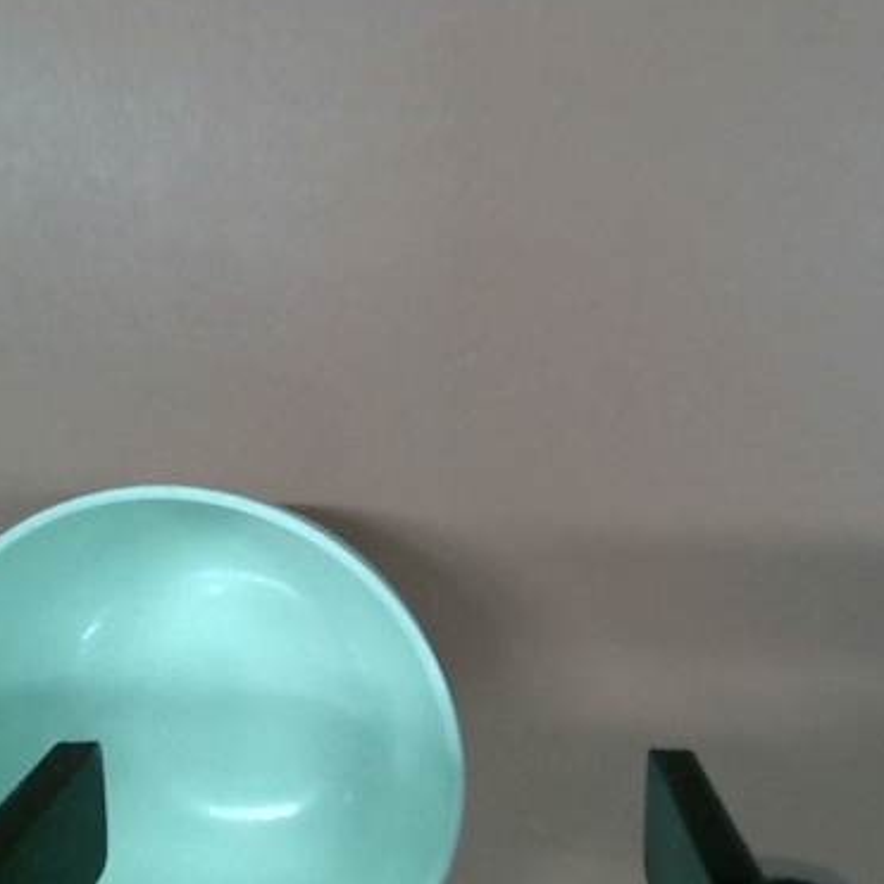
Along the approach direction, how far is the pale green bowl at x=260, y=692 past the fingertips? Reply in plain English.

Along where the gripper points, the separation between its tips and the pale green bowl at x=260, y=692 is 0.098 m.

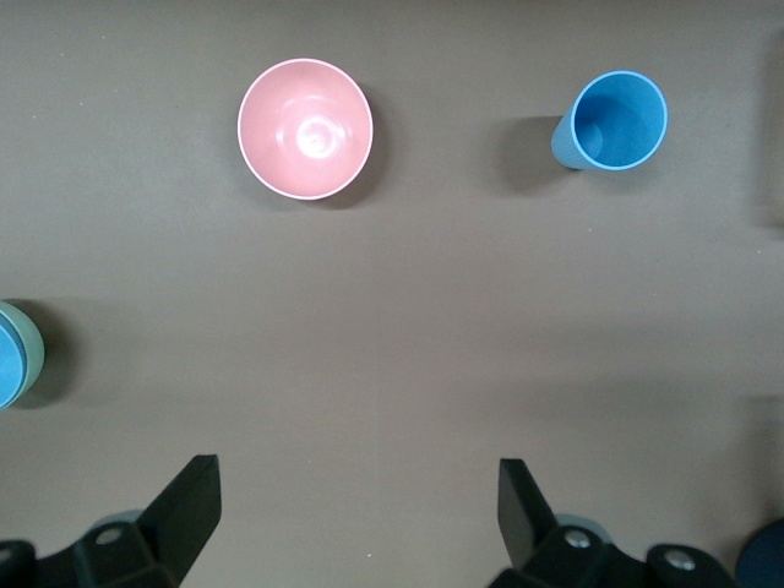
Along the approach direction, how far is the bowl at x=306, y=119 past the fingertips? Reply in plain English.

Along where the gripper points, the separation between its tips and the bowl at x=306, y=119 is 0.368 m.

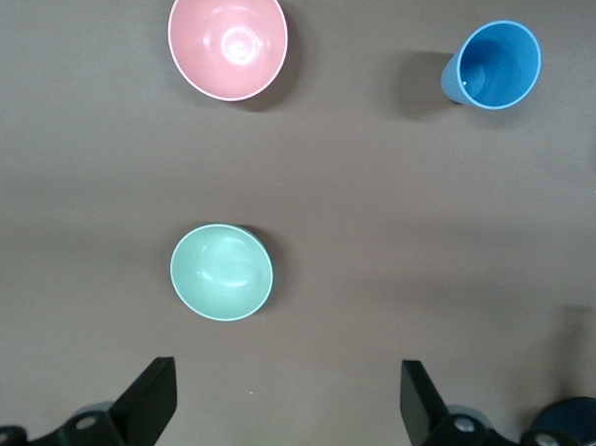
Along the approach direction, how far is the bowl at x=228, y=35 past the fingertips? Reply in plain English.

Along where the gripper points, the separation between its tips and the bowl at x=228, y=35 is 0.333 m.

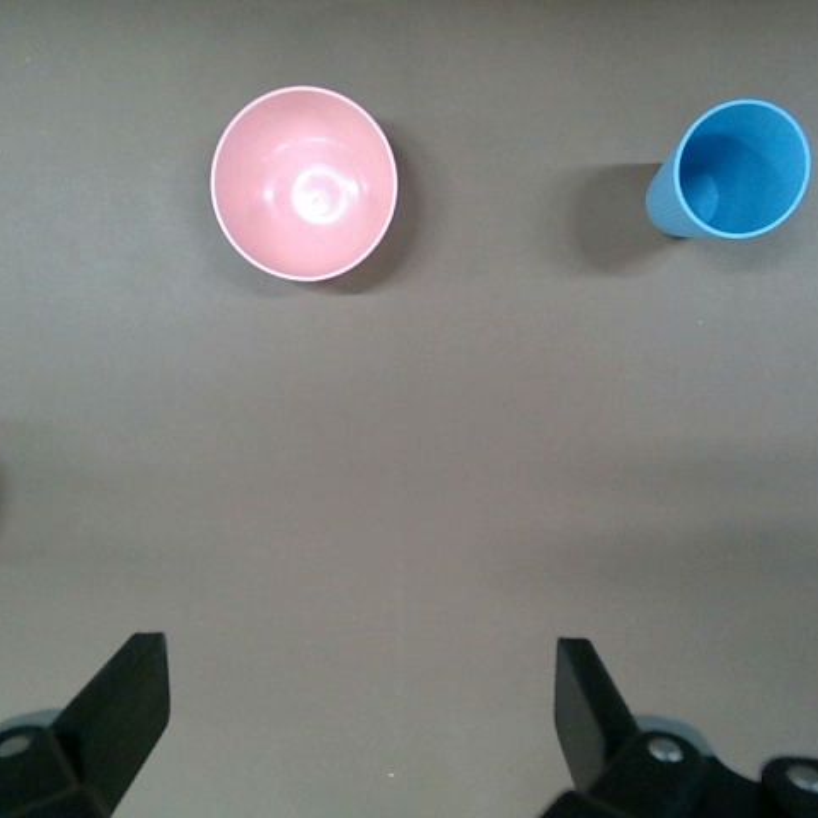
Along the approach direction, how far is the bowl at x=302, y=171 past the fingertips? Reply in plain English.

Along where the gripper points, the separation between its tips and the bowl at x=302, y=171 is 0.372 m.

